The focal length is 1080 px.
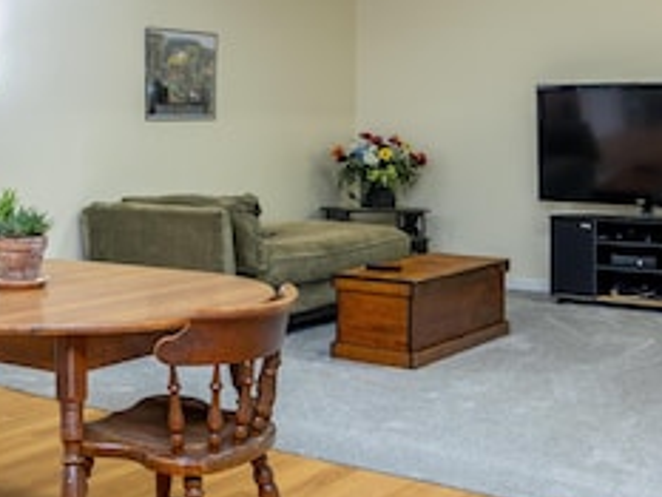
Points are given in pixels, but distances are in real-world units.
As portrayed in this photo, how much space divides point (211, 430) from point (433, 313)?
10.1 feet

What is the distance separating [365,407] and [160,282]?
172 centimetres

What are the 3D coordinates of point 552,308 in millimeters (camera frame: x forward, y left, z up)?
(7218, -1379, -367)

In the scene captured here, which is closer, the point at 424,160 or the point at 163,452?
the point at 163,452

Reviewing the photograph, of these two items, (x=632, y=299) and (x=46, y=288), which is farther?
(x=632, y=299)

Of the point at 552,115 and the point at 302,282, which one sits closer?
the point at 302,282

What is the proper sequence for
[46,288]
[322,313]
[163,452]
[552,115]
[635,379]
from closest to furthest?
[163,452], [46,288], [635,379], [322,313], [552,115]

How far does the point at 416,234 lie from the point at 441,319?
267 cm

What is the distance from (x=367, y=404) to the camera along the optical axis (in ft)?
14.8

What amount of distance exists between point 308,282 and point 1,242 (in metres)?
3.36

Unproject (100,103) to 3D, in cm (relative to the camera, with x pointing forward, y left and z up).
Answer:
(611, 133, 84)

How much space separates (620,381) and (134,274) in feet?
8.92

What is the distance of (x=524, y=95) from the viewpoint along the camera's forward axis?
26.3 ft

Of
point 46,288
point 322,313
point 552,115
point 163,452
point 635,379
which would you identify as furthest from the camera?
point 552,115

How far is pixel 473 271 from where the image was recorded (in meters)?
5.77

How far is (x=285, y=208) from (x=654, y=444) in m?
4.18

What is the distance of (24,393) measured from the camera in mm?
4658

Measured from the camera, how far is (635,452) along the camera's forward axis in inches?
157

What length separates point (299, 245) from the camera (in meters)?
6.12

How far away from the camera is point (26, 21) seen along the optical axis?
555 centimetres

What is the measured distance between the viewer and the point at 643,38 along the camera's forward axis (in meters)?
7.59

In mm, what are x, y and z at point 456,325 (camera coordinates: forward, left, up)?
(5628, -608, -377)

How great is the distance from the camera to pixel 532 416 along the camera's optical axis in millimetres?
4438
